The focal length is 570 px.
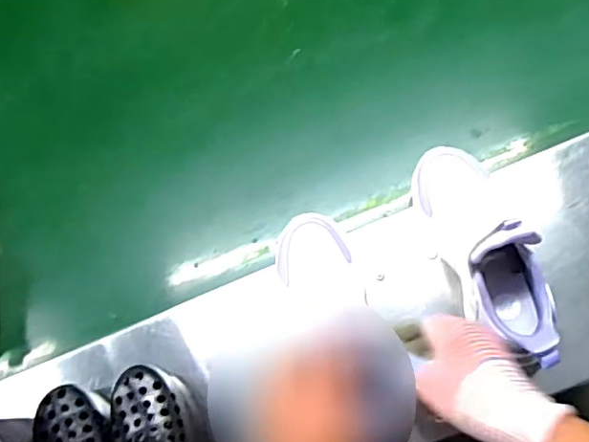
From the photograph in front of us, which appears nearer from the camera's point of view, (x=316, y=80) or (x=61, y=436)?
(x=61, y=436)

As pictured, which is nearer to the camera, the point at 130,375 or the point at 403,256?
the point at 130,375

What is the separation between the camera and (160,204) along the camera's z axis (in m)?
0.694

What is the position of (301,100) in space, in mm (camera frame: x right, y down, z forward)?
(9, -149, 708)

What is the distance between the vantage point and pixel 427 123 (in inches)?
26.70

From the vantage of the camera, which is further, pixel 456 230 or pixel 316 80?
pixel 316 80

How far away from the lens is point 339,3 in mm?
722

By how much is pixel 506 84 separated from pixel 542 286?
26.8cm

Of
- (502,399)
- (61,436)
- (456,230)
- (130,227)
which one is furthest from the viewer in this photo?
(130,227)

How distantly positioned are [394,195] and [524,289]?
0.602ft

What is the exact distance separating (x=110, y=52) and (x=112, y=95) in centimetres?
5.9

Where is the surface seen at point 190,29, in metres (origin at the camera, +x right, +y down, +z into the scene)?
(-0.131, -0.244, 0.731)

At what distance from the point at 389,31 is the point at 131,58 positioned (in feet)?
1.052

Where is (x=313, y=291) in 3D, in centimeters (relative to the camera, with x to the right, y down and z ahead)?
(2.0, 7.5, 60.5)

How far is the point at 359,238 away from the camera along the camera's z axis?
60.6 centimetres

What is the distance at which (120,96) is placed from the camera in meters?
0.704

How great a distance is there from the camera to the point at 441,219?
23.94 inches

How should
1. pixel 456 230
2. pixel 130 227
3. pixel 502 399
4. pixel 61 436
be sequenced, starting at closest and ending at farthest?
pixel 502 399 < pixel 61 436 < pixel 456 230 < pixel 130 227

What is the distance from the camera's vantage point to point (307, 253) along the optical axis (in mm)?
592

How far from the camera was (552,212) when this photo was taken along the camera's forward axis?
1.992 ft

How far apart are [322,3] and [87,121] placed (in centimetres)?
32.9

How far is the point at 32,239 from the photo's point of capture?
2.334 feet

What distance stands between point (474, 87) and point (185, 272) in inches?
15.98
